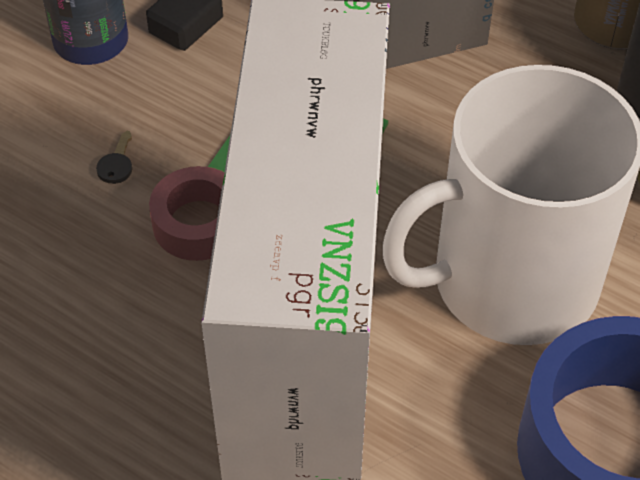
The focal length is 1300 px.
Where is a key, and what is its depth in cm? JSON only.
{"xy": [116, 163], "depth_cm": 74.0}
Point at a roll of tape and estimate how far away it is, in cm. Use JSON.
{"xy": [177, 196], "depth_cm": 71.7}
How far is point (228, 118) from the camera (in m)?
0.77
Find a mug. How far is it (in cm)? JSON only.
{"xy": [515, 240], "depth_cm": 60.4}
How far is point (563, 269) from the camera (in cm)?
61.9
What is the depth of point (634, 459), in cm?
63.2
